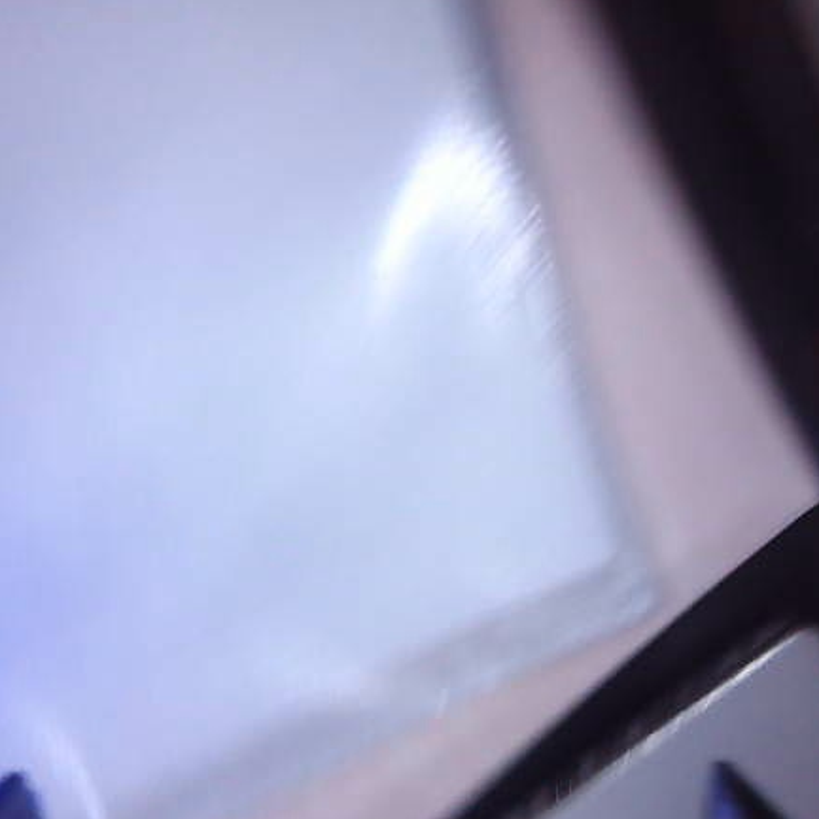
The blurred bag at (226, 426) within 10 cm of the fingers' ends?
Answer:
no
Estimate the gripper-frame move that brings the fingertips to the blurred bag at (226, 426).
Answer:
left 6.9 cm, then down 5.6 cm, then forward 17.1 cm
